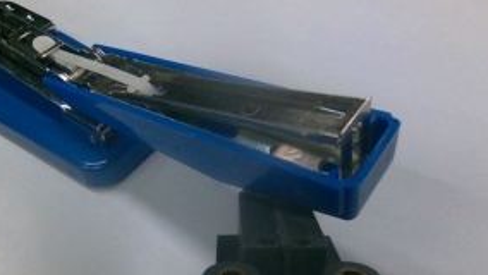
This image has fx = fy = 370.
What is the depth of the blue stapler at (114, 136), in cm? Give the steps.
True span ~ 4.8 cm
Edge pixels: (101, 186), (138, 53)
Apparent span = sqrt((138 - 101)**2 + (186 - 53)**2) = 138 px
Depth = focal length * true span / apparent span = 370 * 4.8 / 138 = 12.9 cm
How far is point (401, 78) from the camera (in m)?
0.168
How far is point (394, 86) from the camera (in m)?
0.165
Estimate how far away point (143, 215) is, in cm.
13.1
